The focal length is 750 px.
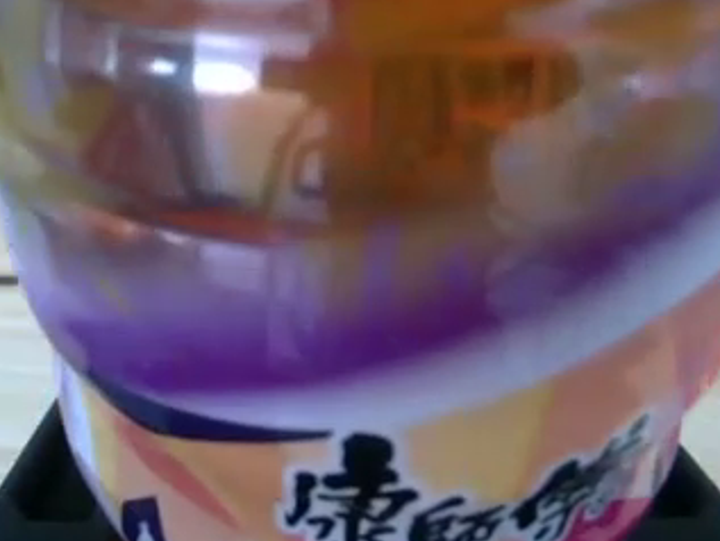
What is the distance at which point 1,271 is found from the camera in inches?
19.45

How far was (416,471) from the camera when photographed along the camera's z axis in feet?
0.188

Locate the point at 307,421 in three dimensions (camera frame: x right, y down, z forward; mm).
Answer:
(-4, 12, 56)

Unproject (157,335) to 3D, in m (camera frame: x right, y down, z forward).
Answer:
(-0.016, 0.005, 0.056)

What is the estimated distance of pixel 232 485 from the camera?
0.198ft

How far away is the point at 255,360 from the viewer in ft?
0.179

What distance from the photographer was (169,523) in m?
0.066

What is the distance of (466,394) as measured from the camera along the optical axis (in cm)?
5.5

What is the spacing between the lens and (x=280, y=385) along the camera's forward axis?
5.5 centimetres

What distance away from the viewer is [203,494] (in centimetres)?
6.2

